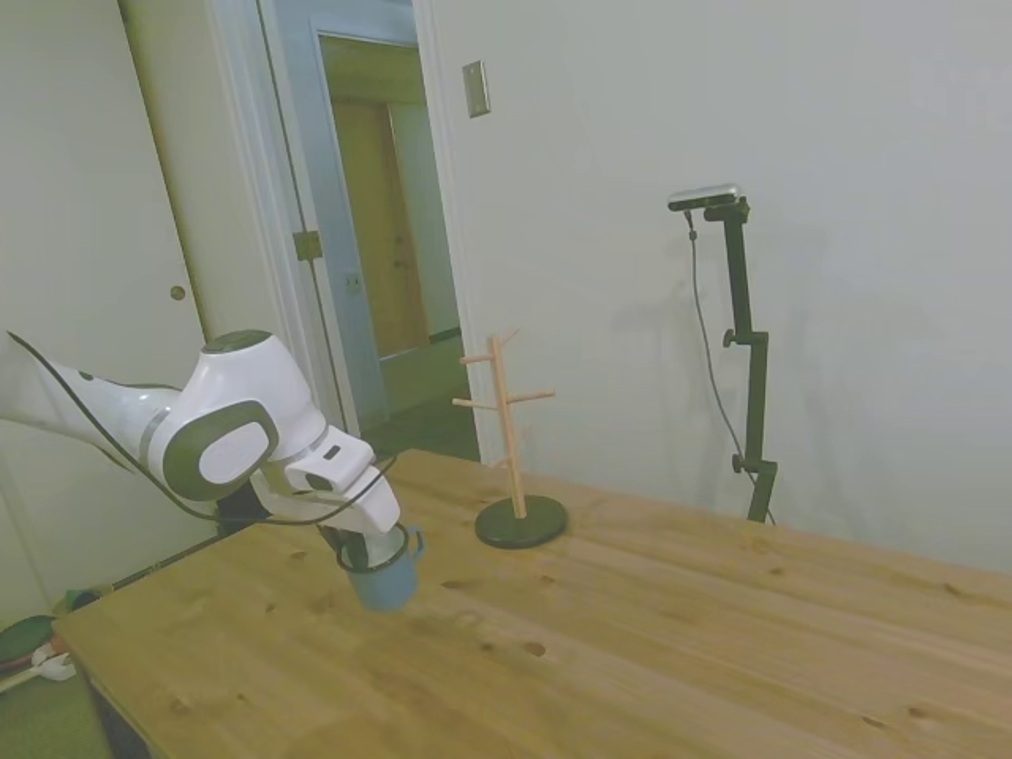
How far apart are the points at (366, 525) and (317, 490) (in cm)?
6.8
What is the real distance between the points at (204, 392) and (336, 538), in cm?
26.7
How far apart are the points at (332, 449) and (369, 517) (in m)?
0.085
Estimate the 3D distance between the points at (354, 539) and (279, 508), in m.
0.102
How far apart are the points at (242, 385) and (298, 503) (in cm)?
19.8
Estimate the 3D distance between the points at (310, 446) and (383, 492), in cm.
9.5
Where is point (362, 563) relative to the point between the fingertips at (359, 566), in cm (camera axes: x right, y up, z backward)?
0.6, 0.6, 0.7
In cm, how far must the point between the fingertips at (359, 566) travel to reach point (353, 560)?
3.2
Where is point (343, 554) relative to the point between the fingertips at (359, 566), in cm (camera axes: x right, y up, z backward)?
-1.4, 2.3, 2.5
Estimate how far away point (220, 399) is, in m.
0.588
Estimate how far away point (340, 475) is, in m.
0.654
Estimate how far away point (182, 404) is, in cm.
58.7
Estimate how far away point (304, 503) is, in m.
0.735
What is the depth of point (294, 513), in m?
0.758
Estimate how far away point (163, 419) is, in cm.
58.1
